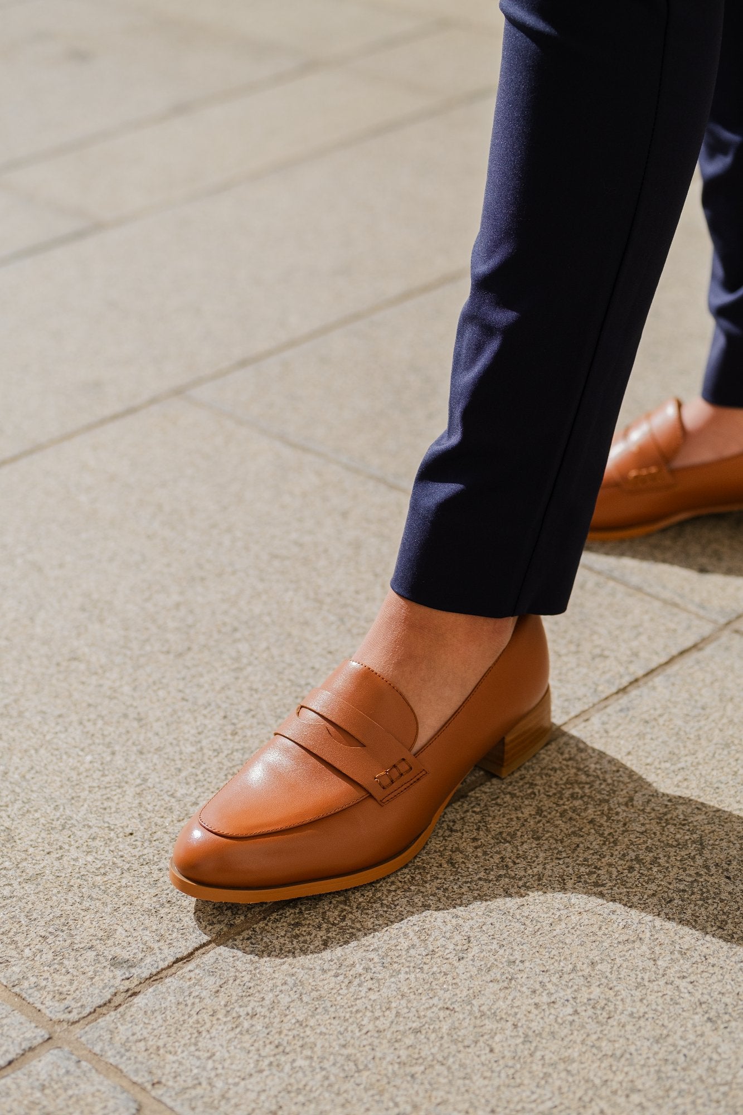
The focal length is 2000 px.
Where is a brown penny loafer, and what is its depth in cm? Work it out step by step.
Pixel: (358, 779)
Edges: (174, 883), (545, 672)
Span in the image = sqrt((545 - 174)^2 + (883 - 672)^2) = 427 px
Physical span ≈ 21.9 cm
Distance from the camera = focal length * physical span / span in the image = 2000 * 21.9 / 427 = 102.6 cm
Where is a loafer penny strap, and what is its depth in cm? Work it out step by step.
Pixel: (348, 758)
Edges: (297, 709), (414, 780)
Span in the image = sqrt((414 - 297)^2 + (780 - 709)^2) = 137 px
Physical span ≈ 7.1 cm
Distance from the camera = focal length * physical span / span in the image = 2000 * 7.1 / 137 = 103.6 cm
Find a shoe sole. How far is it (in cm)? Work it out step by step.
Pixel: (491, 761)
Edges: (203, 898), (551, 728)
Span in the image = sqrt((551 - 203)^2 + (898 - 728)^2) = 387 px
Physical span ≈ 21.2 cm
Distance from the camera = focal length * physical span / span in the image = 2000 * 21.2 / 387 = 109.6 cm
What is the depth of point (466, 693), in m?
1.06
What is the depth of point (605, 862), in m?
1.04
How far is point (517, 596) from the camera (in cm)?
105.4
